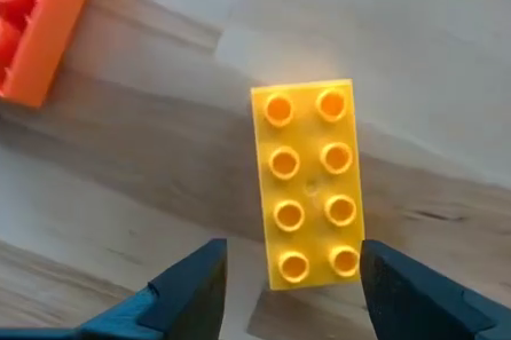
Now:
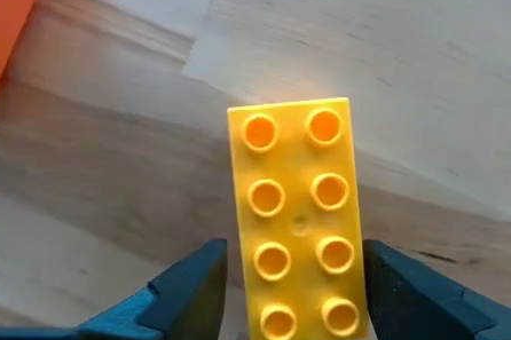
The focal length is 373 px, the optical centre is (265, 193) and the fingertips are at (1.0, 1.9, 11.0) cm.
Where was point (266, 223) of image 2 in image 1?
[284, 185]
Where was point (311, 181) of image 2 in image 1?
[320, 150]
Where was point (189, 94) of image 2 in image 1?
[217, 77]
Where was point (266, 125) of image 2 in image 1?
[283, 103]
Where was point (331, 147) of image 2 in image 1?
[338, 121]
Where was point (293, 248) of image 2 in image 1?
[306, 205]
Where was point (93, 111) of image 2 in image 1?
[135, 94]
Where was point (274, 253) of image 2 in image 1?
[290, 209]
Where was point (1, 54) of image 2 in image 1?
[59, 46]
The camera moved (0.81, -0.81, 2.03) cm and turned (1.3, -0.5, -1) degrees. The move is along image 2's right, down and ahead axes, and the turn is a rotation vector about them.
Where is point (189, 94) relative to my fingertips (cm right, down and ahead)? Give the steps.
Same point in image 1: (217, 77)
Lens distortion: small
Without the rotation = (217, 77) rotated by (-1.3, 0.5, 1) degrees = (223, 86)
Parallax in x = 223 - 189 = 34 px
Pixels from centre = 223 - 265 = -42 px
Depth = (focal length × move right - pixels from centre × move ahead) / parallax = (373 × 0.81 - (-42) × 2.03) / 34 = (302.13 - (-85.26)) / 34 = 387.39 / 34 = 11.4 cm
Right of the camera = (x - centre x) × depth / focal length = (189 - 265) × 11.4 / 373 = -2.3 cm
Down from the camera = (y - centre y) × depth / focal length = (94 - 193) × 11.4 / 373 = -3.0 cm
Offset = (right, down, depth) - fingertips = (-2.3, -3.0, 11.4) - (1.0, 1.9, 11.0) = (-3.3, -4.9, 0.4) cm
Between the fingers? no
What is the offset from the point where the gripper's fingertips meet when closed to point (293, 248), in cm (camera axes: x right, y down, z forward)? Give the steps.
Same point in image 1: (306, 205)
Lens distortion: small
Without the rotation = (306, 205) rotated by (-1.3, 0.5, 1) degrees = (309, 214)
Parallax in y = 214 - 248 = -34 px
Pixels from centre = 214 - 193 = 21 px
Depth = (focal length × move down - pixels from centre × move ahead) / parallax = (373 × (-0.81) - 21 × 2.03) / (-34) = (-302.13 - 42.63) / (-34) = -344.76 / (-34) = 10.1 cm
Right of the camera = (x - centre x) × depth / focal length = (293 - 265) × 10.1 / 373 = 0.8 cm
Down from the camera = (y - centre y) × depth / focal length = (248 - 193) × 10.1 / 373 = 1.5 cm
Offset = (right, down, depth) - fingertips = (0.8, 1.5, 10.1) - (1.0, 1.9, 11.0) = (-0.2, -0.4, -0.9) cm
Between the fingers? yes
